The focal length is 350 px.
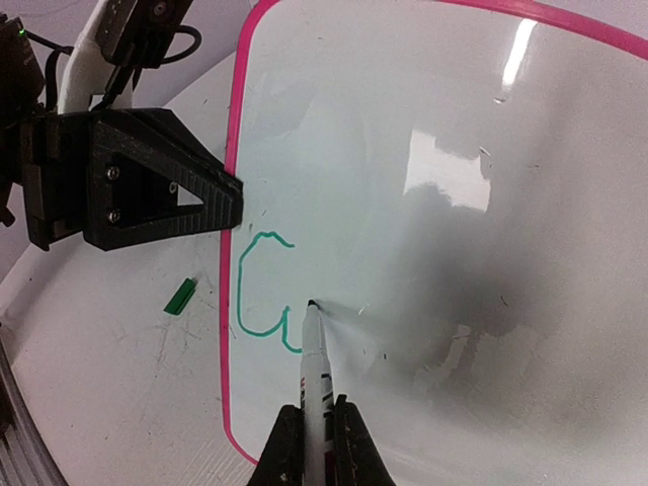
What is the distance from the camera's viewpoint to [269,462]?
6.4 cm

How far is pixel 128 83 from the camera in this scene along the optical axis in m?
0.160

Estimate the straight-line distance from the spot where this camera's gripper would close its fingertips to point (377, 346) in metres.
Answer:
0.046

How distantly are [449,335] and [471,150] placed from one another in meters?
0.065

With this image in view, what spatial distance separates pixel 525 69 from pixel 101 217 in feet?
0.594

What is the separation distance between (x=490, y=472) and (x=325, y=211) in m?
0.139

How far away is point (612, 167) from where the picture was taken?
7.4 cm

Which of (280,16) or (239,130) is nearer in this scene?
(280,16)

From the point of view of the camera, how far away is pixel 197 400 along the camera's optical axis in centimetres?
28.0

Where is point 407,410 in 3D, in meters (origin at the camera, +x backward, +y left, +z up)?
(-0.135, -0.039, -0.071)

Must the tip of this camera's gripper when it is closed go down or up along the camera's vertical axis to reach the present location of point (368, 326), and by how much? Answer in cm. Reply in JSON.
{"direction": "up", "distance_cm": 1.9}

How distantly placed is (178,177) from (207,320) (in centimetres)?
21.6

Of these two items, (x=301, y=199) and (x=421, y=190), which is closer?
(x=421, y=190)

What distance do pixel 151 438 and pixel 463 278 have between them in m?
0.306

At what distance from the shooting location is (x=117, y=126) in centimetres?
13.3

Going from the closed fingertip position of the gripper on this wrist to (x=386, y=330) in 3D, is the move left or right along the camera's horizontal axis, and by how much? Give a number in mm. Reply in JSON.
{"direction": "right", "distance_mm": 24}

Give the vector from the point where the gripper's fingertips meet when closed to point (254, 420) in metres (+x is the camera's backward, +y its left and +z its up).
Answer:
(-0.099, 0.040, -0.056)

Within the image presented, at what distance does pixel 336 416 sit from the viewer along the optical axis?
0.272 ft

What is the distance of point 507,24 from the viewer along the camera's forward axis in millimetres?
77

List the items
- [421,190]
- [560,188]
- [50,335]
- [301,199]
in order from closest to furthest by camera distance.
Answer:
[560,188], [421,190], [301,199], [50,335]

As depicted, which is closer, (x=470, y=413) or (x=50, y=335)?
(x=470, y=413)

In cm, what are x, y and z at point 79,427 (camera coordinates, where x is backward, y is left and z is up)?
(-27.8, 25.3, -19.6)

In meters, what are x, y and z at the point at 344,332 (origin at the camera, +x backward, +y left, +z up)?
(-0.138, -0.011, -0.036)

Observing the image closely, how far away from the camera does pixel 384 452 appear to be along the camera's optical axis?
14.9 cm

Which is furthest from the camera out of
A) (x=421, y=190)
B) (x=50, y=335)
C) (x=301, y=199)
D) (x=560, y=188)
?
(x=50, y=335)

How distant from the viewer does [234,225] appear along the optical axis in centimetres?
14.6

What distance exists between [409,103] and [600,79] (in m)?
0.061
